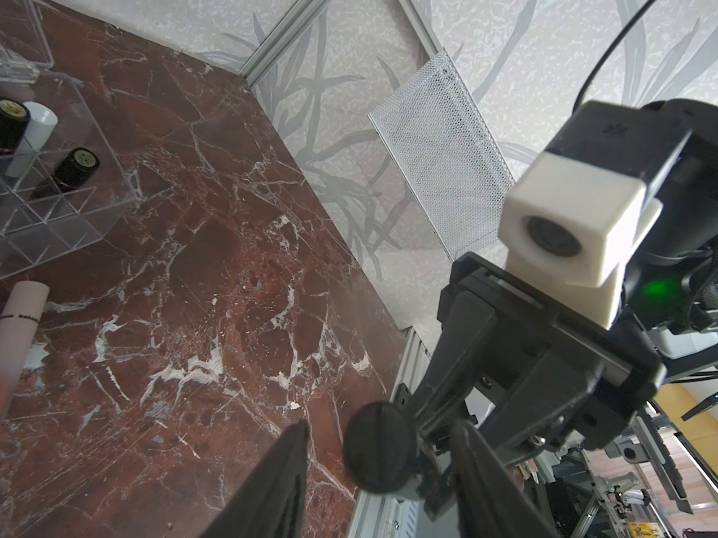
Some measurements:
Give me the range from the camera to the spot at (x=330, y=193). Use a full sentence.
The camera is separated from the spot at (x=330, y=193) by 80.7 cm.

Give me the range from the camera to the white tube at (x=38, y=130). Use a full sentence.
The camera is separated from the white tube at (x=38, y=130) by 24.6 cm.

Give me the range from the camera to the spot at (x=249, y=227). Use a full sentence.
The camera is separated from the spot at (x=249, y=227) by 49.6 cm.

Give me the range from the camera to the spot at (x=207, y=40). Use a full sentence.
The camera is separated from the spot at (x=207, y=40) by 63.0 cm.

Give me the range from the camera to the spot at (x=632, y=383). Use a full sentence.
The camera is separated from the spot at (x=632, y=383) by 12.1 cm.

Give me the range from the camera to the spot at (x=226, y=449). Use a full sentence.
The camera is separated from the spot at (x=226, y=449) by 31.1 cm.

